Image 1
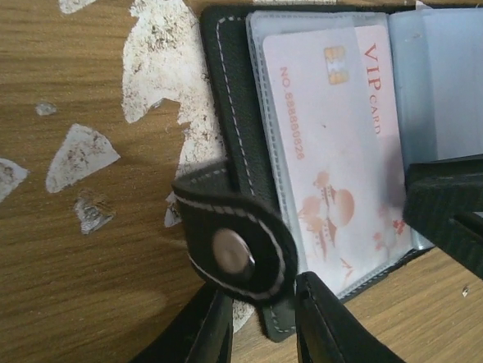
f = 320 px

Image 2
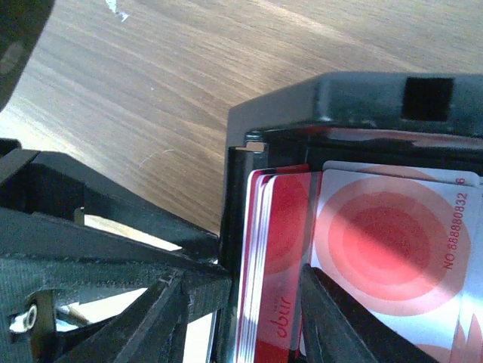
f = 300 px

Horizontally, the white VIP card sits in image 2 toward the right.
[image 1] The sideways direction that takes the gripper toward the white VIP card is right.
